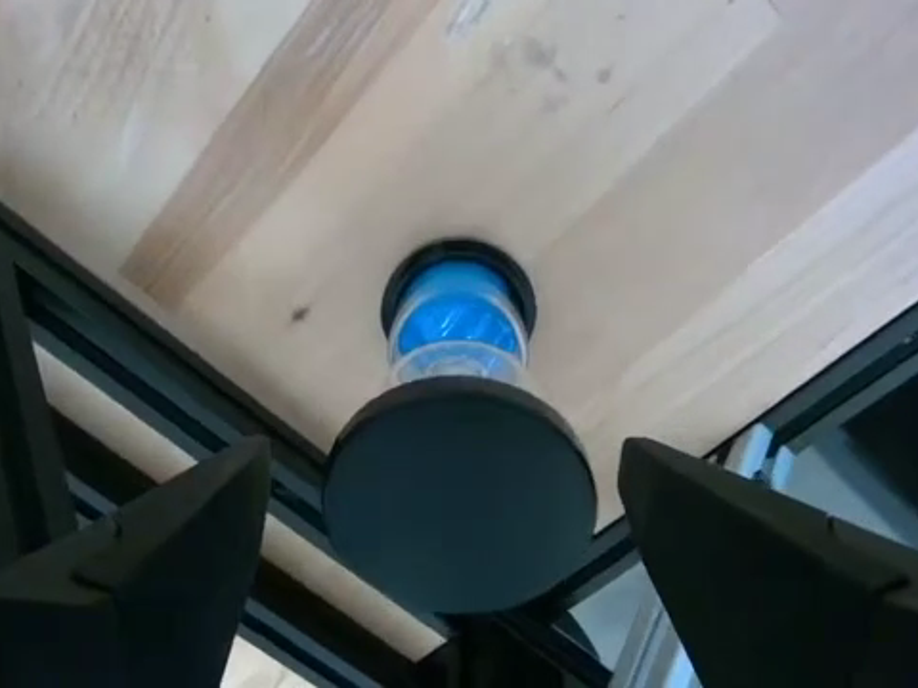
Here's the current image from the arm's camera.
Prompt: Gripper needs to face the small hourglass @ <458, 331>. What's the shift across and up/down?
Response: right: 9 mm, then up: 4 mm

Prompt: Along the gripper's pointing direction, how far is the fingertip plane from the small hourglass @ <458, 331>?
Response: 59 mm

